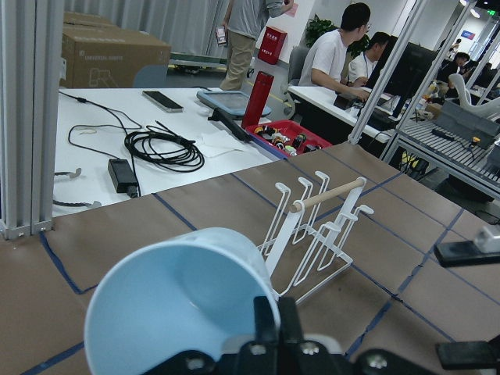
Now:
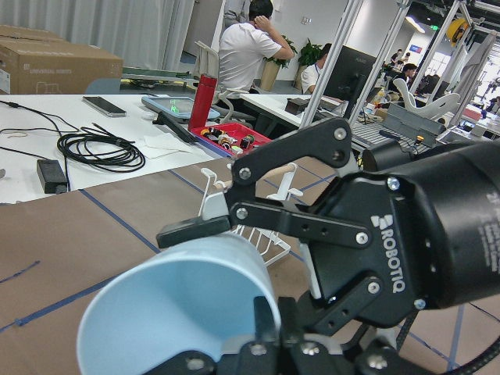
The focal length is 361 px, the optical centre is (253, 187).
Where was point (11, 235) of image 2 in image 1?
[99, 240]
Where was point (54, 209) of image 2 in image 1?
[133, 214]
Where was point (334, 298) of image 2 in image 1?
moved
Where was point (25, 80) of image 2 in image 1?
[80, 67]
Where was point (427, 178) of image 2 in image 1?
moved
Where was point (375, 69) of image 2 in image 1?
[435, 65]
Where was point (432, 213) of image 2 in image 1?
moved
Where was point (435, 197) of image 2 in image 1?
moved
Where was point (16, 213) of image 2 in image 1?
[100, 218]
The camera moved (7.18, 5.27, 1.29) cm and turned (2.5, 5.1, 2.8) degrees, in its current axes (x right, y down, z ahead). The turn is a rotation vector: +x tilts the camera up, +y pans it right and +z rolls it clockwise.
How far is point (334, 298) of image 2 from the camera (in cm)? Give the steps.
In image 1: it moved, so can't triangulate
Estimated depth: about 17.6 cm
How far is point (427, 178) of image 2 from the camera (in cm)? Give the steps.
In image 1: it moved, so can't triangulate
Estimated depth: about 16.4 cm
